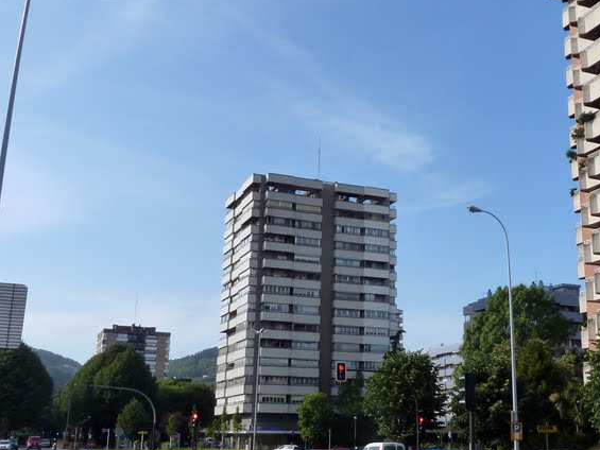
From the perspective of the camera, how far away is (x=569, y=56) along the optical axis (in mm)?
56627

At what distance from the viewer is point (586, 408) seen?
35.8m

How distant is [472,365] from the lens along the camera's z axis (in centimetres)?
4680

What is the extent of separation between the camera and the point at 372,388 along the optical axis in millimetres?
56300

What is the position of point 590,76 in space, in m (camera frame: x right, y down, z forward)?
(20.98, -10.69, 52.03)

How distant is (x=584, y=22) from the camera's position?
164ft

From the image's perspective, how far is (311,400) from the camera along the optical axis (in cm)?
7956

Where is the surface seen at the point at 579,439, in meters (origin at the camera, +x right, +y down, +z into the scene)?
(16.79, 12.94, 43.67)

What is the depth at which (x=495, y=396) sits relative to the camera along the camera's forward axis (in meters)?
44.1

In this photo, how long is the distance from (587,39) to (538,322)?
24572 millimetres

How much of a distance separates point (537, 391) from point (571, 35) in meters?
28.5

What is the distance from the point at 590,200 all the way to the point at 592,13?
12.8m

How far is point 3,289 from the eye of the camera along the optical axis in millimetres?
30987

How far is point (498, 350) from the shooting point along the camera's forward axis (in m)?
49.7

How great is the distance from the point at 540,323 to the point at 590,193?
1668 centimetres

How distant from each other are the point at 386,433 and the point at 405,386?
4.18 metres

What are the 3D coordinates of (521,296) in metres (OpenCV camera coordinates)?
(19.55, 6.32, 64.29)
